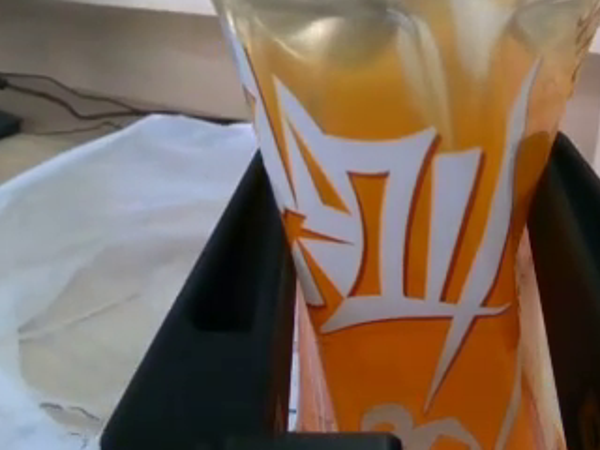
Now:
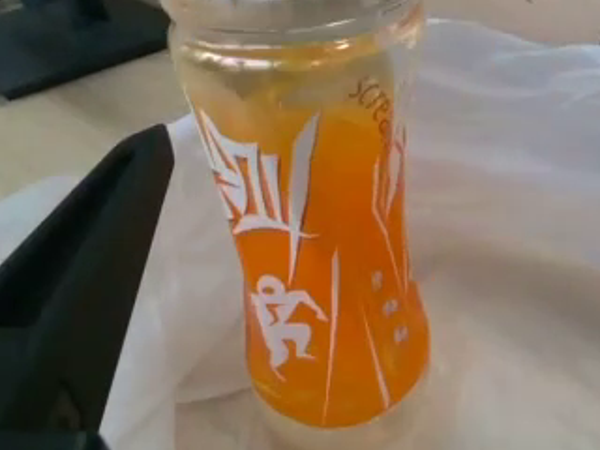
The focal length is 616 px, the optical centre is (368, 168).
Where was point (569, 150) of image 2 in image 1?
[230, 163]
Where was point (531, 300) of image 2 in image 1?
hidden
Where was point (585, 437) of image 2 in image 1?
hidden
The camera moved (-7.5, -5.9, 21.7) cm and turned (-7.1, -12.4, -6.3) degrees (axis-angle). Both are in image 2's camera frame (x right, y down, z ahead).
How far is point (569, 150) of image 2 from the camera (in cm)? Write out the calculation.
In image 1: (230, 163)
Lens distortion: small
With the camera's turn undone = (230, 163) rotated by (7.1, 12.4, 6.3) degrees = (370, 79)
Shift in x = 370 - 569 = -199 px
Pixels from centre = 370 - 368 = 2 px
Depth = (focal length * move right - pixels from centre * move ahead) / shift = (616 * (-7.5) - 2 * 21.7) / (-199) = (-4620 - 43.4) / (-199) = -4663.4 / (-199) = 23.4 cm
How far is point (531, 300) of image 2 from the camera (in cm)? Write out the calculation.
In image 1: hidden, so can't triangulate
Estimated depth ~ 25.4 cm
